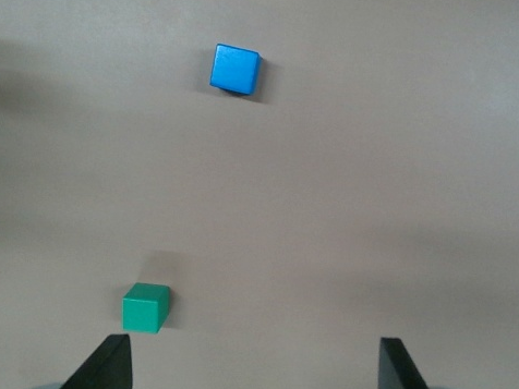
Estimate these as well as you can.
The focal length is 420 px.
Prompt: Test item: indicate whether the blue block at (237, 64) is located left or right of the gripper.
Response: left

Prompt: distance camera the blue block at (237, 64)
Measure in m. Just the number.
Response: 0.497

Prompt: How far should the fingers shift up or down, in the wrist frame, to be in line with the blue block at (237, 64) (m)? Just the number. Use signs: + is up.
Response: +0.173

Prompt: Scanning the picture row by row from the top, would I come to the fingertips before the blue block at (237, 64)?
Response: no

